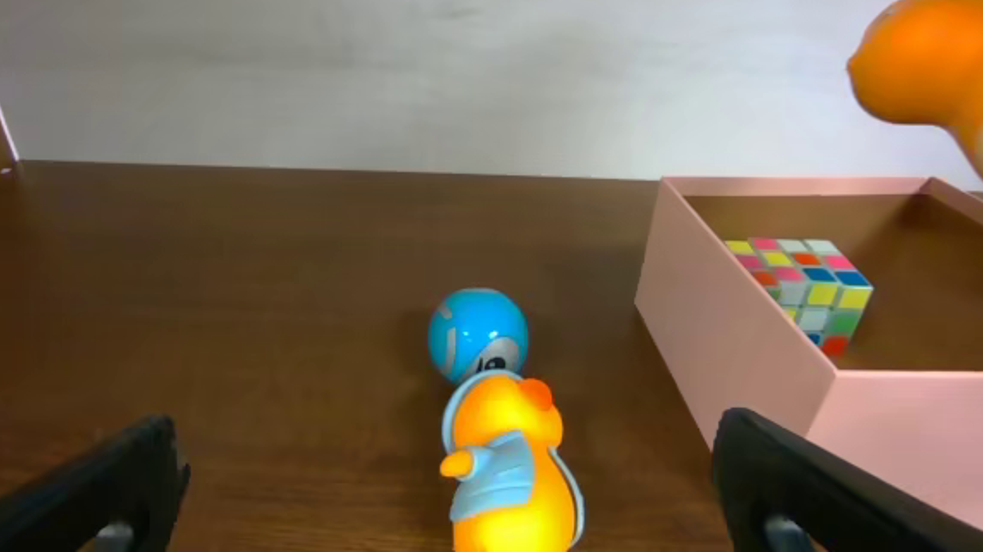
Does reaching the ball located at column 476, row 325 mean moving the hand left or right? right
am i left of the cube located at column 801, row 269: yes
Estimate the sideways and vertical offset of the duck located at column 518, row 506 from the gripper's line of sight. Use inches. right: 1.0 inches / down: 4.7 inches
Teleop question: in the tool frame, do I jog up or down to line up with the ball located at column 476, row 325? down
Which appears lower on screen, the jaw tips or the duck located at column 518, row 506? the duck located at column 518, row 506
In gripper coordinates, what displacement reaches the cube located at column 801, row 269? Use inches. right: 8.8 inches / down: 3.9 inches / forward: 9.5 inches
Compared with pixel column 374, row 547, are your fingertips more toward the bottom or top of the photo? top
